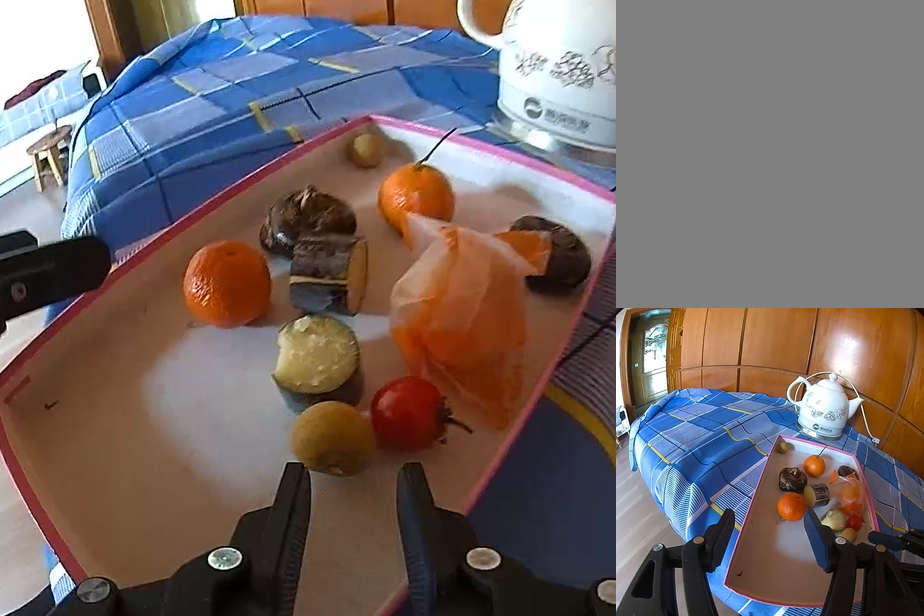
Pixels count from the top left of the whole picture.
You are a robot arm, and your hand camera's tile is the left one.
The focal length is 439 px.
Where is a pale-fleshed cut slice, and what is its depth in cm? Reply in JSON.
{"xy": [318, 353], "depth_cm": 15.5}
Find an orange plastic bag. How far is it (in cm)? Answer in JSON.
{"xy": [462, 318], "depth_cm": 14.4}
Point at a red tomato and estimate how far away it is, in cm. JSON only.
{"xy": [407, 414], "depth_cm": 14.4}
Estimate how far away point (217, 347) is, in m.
0.194
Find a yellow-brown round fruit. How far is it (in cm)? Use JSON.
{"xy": [332, 437], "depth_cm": 13.8}
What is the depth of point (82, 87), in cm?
142.7
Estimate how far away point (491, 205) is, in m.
0.248
